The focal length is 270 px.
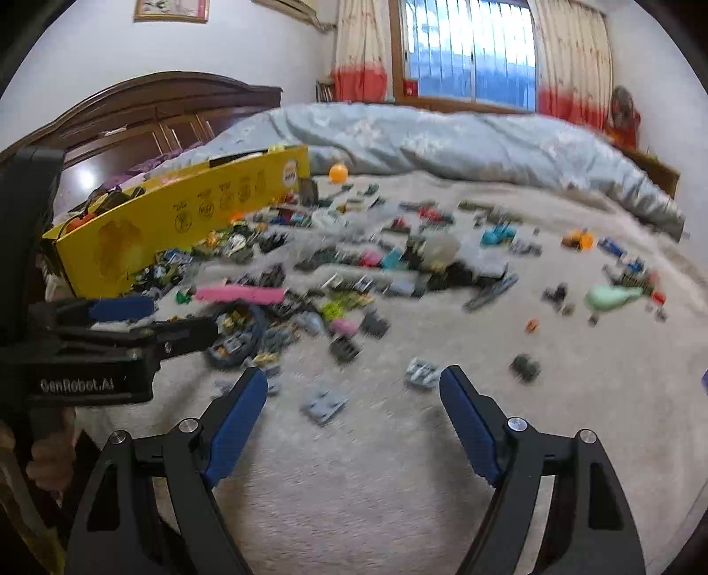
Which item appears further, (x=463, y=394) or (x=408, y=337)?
(x=408, y=337)

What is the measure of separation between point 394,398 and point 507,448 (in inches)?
2.71

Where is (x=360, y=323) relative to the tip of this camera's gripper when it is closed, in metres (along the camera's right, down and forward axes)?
(0.003, -0.020, 0.042)

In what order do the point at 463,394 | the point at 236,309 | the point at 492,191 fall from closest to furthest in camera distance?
the point at 463,394 → the point at 236,309 → the point at 492,191

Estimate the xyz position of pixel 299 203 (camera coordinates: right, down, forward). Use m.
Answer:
(-0.088, -0.152, 0.417)

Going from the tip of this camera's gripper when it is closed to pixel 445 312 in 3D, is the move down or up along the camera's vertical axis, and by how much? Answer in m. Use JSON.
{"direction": "up", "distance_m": 0.026}

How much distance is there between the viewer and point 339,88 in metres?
2.031

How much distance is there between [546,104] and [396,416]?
2.848 m

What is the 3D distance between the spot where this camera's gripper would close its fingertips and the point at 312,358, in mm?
33

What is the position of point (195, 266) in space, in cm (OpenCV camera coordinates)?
(-16.2, -3.2, 24.3)

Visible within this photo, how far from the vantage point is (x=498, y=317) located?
165 mm

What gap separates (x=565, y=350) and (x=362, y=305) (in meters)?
0.142

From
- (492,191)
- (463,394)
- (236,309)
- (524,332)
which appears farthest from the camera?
(492,191)

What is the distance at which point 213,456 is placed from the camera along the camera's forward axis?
61 millimetres

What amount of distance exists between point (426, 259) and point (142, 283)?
0.276 meters

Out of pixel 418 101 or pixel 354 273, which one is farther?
pixel 418 101

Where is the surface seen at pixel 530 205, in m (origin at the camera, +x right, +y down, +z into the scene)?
(0.311, -0.163, 0.386)

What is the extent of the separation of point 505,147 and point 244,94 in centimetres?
175.3

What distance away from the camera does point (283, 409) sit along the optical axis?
12.4 cm

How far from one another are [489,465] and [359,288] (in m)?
0.149

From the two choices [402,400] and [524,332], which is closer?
[402,400]

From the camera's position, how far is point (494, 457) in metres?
0.061

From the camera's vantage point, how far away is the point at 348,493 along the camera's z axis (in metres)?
0.089

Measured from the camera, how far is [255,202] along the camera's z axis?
15.62 inches

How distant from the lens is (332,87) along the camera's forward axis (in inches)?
82.88

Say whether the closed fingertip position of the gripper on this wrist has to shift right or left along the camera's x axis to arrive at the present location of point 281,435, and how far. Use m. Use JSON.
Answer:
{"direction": "left", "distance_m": 0.035}

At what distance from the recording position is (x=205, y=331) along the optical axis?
0.133 metres
